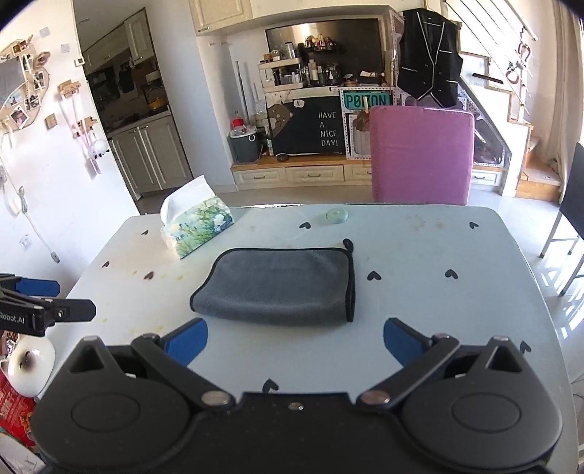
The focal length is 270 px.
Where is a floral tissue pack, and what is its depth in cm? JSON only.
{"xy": [193, 214], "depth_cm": 62.9}
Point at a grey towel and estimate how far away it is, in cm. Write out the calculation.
Pixel: (291, 287)
Endpoints: (196, 290), (354, 281)
Size in the image = √((354 − 196)² + (290 − 281)²) = 158 px
Real size ≈ 30.1 cm
Distance from the camera = focal length × real size / size in the image = 270 × 30.1 / 158 = 51.4 cm
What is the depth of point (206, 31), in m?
1.436
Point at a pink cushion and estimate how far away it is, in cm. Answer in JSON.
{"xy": [422, 150], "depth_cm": 160.9}
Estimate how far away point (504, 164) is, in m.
1.701
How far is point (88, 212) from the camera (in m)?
1.009
